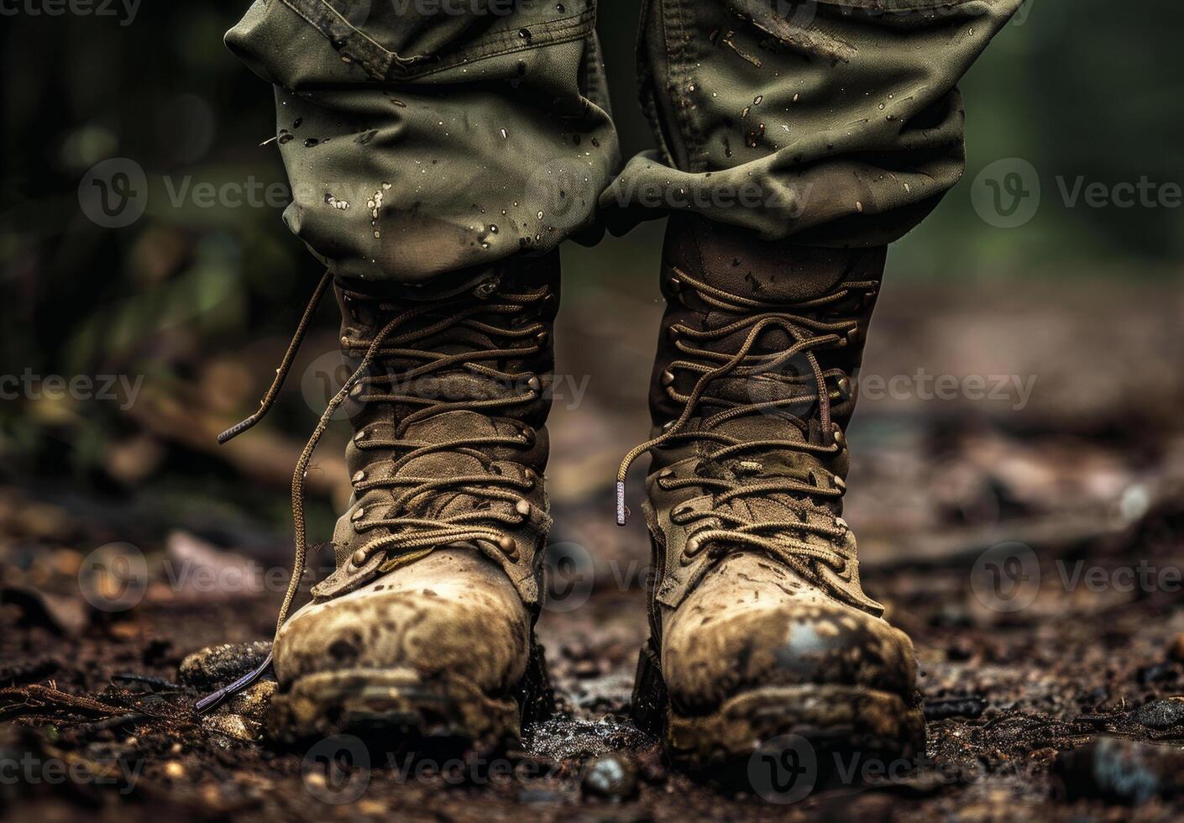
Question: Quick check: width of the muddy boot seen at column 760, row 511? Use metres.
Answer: approximately 0.098 m

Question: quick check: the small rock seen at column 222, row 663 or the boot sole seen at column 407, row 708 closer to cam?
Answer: the boot sole

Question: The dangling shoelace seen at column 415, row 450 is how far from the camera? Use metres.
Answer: approximately 0.784 m

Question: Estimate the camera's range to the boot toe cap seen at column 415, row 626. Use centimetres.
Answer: approximately 68.1 cm

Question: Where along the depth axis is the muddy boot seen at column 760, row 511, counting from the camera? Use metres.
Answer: approximately 0.769 m

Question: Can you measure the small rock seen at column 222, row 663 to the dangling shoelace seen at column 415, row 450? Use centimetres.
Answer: approximately 15.4 cm

